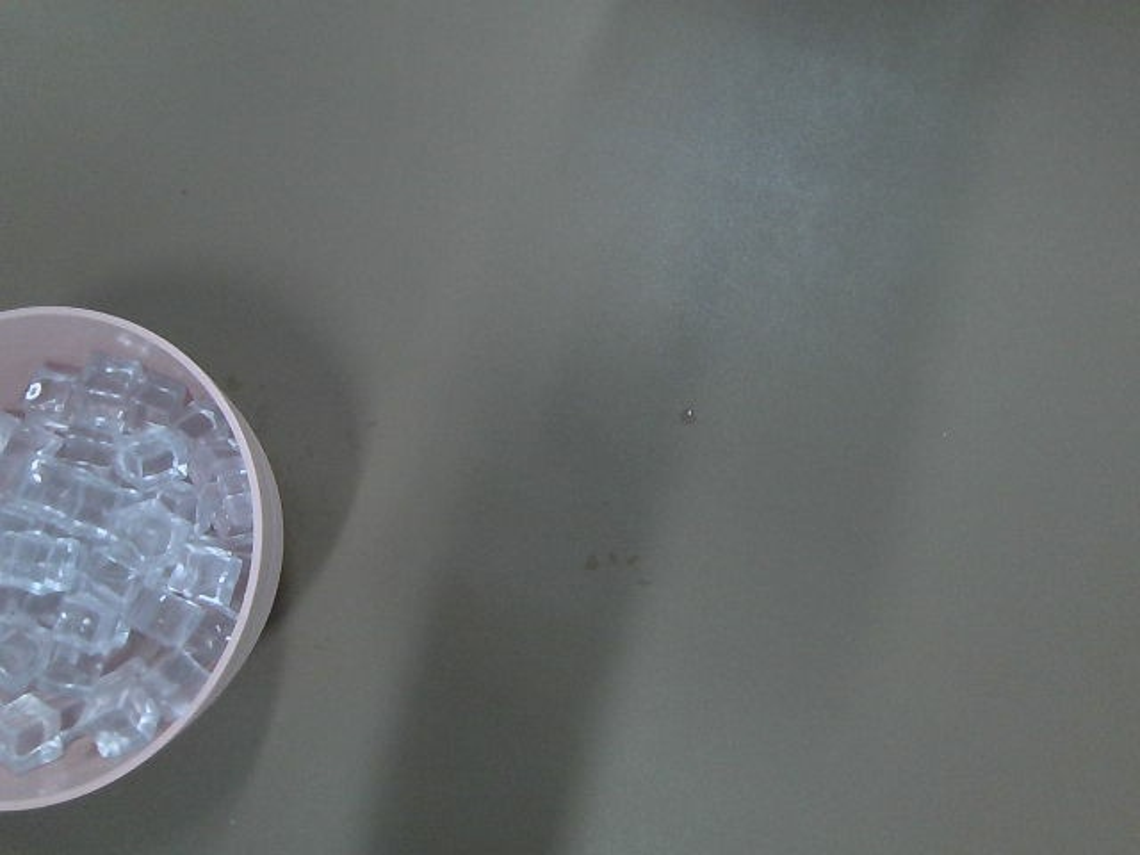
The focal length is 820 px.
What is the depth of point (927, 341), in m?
0.415
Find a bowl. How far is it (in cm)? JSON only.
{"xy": [45, 333], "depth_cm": 36.0}
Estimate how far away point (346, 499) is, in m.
0.421
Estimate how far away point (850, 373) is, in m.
0.415
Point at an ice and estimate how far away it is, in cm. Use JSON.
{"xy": [29, 722], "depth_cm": 34.8}
